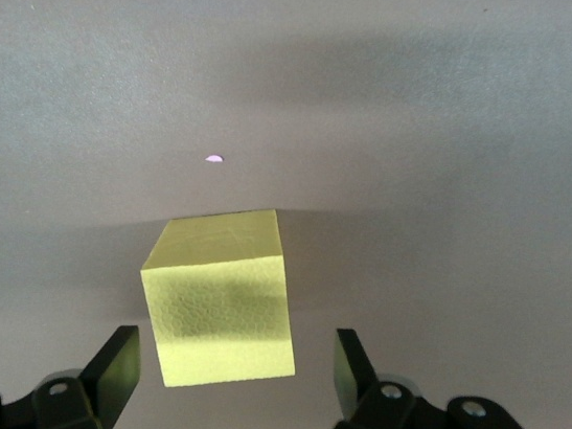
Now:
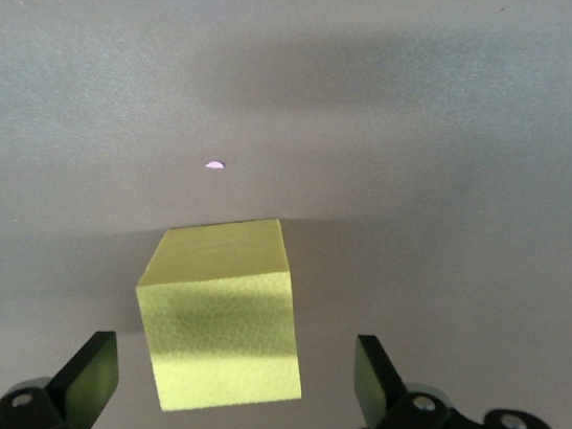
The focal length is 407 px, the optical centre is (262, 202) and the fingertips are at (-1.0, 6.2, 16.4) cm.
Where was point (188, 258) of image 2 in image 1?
[189, 245]
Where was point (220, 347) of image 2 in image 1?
[218, 327]
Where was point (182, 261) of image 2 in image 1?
[183, 247]
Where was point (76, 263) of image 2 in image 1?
[84, 251]
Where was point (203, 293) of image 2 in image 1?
[202, 276]
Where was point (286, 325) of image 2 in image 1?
[279, 307]
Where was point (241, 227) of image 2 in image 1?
[239, 217]
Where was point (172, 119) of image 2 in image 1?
[173, 115]
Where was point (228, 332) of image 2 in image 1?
[226, 312]
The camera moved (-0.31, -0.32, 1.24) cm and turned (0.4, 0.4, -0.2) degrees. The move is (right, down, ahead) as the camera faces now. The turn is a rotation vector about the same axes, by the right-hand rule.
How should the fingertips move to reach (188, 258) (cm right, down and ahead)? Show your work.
Same point in image 1: (189, 245)
Lens distortion: small
With the camera's turn undone = (189, 245) rotated by (-0.4, -0.4, 0.2) degrees = (186, 248)
Shift in y = 248 − 258 = -10 px
Pixels from centre = 248 − 202 = 46 px
Depth = (focal length × move down − pixels from centre × move ahead) ÷ shift = (407 × (-0.32) − 46 × 1.24) ÷ (-10) = (-130.24 − 57.04) ÷ (-10) = -187.28 ÷ (-10) = 18.7 cm
Right of the camera = (x − centre x) × depth ÷ focal length = (188 − 262) × 18.7 ÷ 407 = -3.4 cm
Down from the camera = (y − centre y) × depth ÷ focal length = (258 − 202) × 18.7 ÷ 407 = 2.6 cm
From the fingertips = (right, down, depth) − fingertips = (-3.4, 2.6, 18.7) − (-1.0, 6.2, 16.4) = (-2.4, -3.6, 2.3) cm
Between the fingers? no
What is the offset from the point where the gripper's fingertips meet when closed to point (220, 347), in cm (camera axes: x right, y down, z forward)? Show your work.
Same point in image 1: (218, 327)
Lens distortion: small
With the camera's turn undone = (218, 327) rotated by (-0.4, -0.4, 0.2) degrees = (215, 330)
Shift in y = 330 − 347 = -17 px
Pixels from centre = 330 − 202 = 128 px
Depth = (focal length × move down − pixels from centre × move ahead) ÷ shift = (407 × (-0.32) − 128 × 1.24) ÷ (-17) = (-130.24 − 158.72) ÷ (-17) = -288.96 ÷ (-17) = 17.0 cm
Right of the camera = (x − centre x) × depth ÷ focal length = (220 − 262) × 17.0 ÷ 407 = -1.8 cm
Down from the camera = (y − centre y) × depth ÷ focal length = (347 − 202) × 17.0 ÷ 407 = 6.1 cm
From the fingertips = (right, down, depth) − fingertips = (-1.8, 6.1, 17.0) − (-1.0, 6.2, 16.4) = (-0.8, -0.1, 0.6) cm
Between the fingers? maybe
